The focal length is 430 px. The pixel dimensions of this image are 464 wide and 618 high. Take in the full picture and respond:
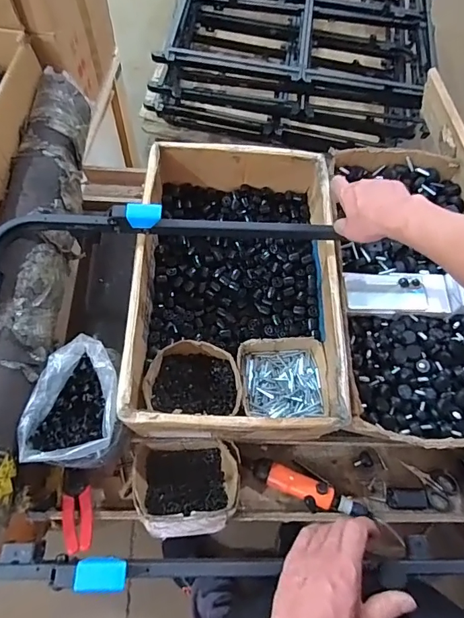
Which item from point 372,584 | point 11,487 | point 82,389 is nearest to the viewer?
point 372,584

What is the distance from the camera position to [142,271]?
28.69 inches

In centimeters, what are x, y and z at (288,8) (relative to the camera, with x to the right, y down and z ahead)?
(24.5, -130.0, 175.0)

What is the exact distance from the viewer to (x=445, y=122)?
92.3 centimetres

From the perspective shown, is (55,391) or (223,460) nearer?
(55,391)

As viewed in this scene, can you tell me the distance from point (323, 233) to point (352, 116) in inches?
50.17

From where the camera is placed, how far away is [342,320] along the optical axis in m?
0.72

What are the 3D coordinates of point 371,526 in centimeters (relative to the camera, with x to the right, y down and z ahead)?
(16.1, 24.7, 51.3)

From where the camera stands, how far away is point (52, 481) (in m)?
0.78

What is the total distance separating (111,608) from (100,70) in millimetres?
1475

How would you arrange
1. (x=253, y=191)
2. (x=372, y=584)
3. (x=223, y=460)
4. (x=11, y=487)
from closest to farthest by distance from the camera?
1. (x=372, y=584)
2. (x=11, y=487)
3. (x=223, y=460)
4. (x=253, y=191)

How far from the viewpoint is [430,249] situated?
1.573 ft

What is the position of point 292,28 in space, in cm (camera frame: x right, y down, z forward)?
(28.1, -131.2, 190.0)

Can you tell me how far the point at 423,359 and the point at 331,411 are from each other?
0.663 ft

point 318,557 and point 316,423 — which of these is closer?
point 318,557

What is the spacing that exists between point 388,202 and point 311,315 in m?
0.32

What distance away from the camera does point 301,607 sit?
0.46m

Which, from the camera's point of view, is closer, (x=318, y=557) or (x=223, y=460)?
(x=318, y=557)

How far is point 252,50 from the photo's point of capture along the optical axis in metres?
2.03

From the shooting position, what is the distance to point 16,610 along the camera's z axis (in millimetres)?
1268

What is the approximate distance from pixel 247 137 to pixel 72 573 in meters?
1.65

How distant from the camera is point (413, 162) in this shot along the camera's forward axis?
36.38 inches

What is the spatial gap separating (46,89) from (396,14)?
5.322 feet
